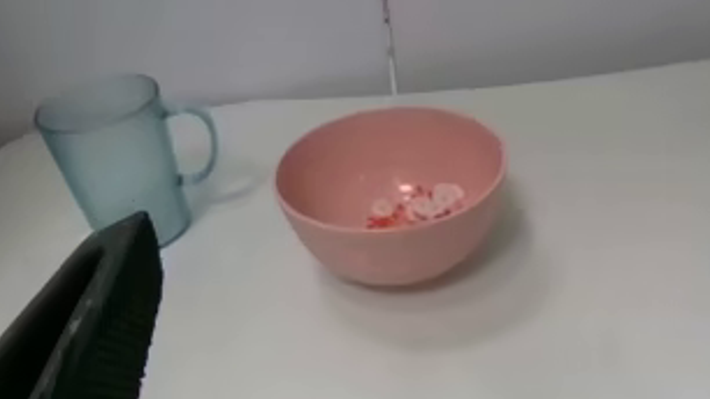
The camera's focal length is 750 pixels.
Prompt: Which has the larger distance to the camera, the bowl at (390,233) or pixel (620,17)? Reply in plain English.
Response: Pixel (620,17) is the farther one.

Prompt: Guess how far pixel (184,272) is from the lens. Report lengths in centimeters. Reply in plain English.
Response: It's roughly 52.7 cm from the lens.

Prompt: Estimate, in the real 3D scene, the distance from pixel (131,240) to pixel (541,10). Report lengths in centimeters. Reply in plain English.
Response: 65.6 cm or so.

